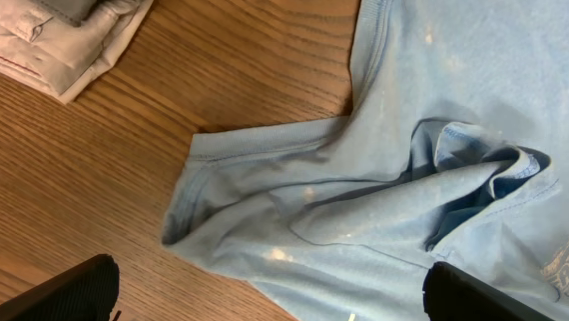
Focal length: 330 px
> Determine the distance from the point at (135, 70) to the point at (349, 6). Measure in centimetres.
It comes to 14.7 cm.
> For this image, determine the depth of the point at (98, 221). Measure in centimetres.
22.9 cm from the camera.
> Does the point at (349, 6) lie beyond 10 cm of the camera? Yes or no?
Yes
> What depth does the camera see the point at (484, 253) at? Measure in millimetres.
Close to 243 mm.
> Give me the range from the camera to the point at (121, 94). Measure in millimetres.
214 mm.
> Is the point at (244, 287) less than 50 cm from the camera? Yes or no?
Yes
